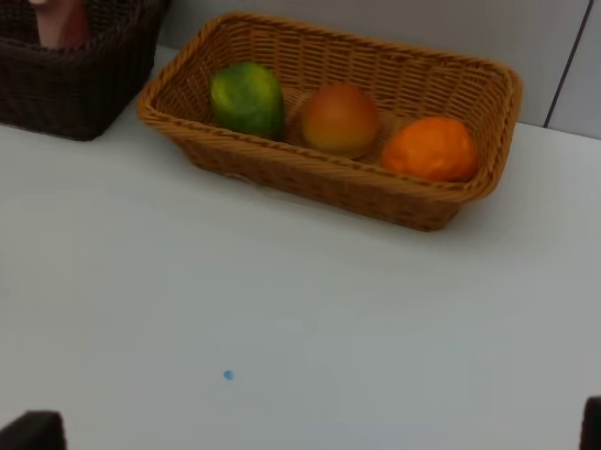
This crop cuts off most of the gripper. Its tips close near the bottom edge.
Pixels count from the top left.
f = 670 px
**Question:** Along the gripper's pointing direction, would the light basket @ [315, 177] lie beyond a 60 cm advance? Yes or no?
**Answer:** no

